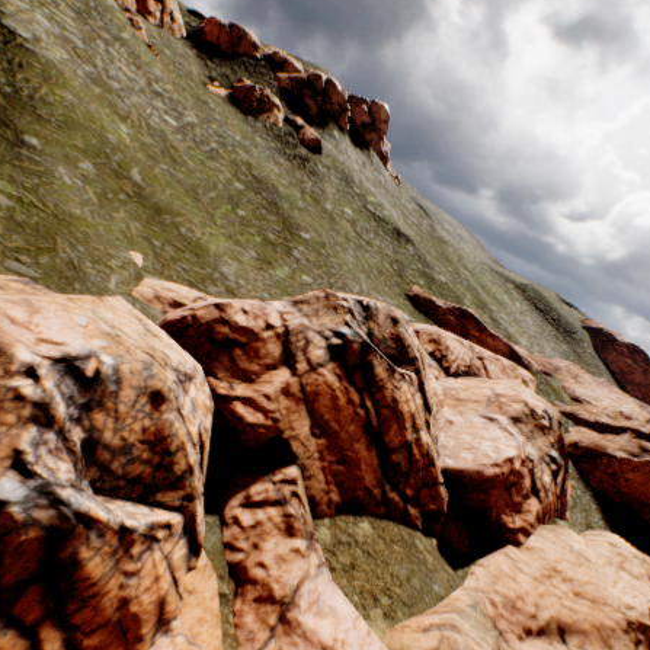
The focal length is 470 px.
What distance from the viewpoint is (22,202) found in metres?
24.5

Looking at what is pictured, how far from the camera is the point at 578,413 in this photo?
48467mm

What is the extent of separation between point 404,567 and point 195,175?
1303 inches

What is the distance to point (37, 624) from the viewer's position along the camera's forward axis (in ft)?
33.5

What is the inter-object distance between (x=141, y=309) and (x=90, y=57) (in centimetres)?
2654

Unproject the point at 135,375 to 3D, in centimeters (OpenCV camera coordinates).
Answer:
(-531, 153, 1379)

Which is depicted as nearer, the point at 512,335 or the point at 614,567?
the point at 614,567

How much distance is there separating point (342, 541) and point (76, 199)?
22.8 metres

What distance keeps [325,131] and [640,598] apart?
6246 cm

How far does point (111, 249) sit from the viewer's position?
86.5 ft

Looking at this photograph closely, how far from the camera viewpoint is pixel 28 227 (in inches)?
929

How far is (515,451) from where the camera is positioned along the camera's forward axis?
2623 cm

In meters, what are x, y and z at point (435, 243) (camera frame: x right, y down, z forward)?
(16.95, -11.97, 70.30)

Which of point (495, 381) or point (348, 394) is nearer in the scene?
point (348, 394)

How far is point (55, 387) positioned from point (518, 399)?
96.2 feet

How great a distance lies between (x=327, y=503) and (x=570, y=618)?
14.4 metres

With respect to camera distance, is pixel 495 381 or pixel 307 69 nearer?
pixel 495 381

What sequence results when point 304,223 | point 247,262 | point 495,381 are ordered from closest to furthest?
1. point 247,262
2. point 495,381
3. point 304,223

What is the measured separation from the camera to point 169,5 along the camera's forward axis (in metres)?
61.6

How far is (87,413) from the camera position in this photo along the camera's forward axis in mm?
12610

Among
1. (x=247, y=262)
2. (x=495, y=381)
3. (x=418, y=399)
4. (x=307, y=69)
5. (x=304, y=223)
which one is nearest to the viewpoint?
(x=418, y=399)

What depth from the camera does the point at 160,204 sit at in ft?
106

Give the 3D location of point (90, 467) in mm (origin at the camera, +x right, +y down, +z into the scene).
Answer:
(-6130, 3837, 12661)
